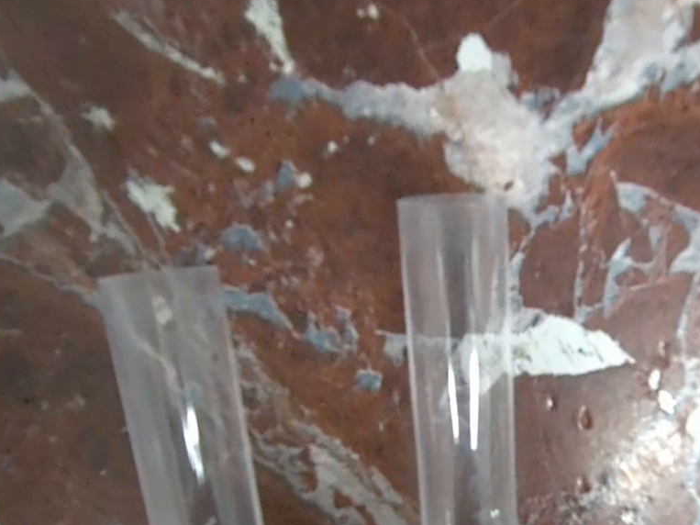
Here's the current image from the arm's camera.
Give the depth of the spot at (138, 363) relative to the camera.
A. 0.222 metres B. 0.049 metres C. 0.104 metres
C. 0.104 metres
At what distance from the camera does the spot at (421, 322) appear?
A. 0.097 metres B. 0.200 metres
A. 0.097 metres
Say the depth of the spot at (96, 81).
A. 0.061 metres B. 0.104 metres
B. 0.104 metres
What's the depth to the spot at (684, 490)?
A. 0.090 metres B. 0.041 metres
A. 0.090 metres
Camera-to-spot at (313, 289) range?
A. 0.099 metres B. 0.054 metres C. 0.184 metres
A. 0.099 metres
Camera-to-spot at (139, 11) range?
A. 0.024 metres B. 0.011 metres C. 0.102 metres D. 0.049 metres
C. 0.102 metres
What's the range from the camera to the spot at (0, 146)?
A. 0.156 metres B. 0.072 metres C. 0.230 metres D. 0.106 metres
D. 0.106 metres
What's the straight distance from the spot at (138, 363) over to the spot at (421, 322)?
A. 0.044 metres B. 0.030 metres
A. 0.044 metres
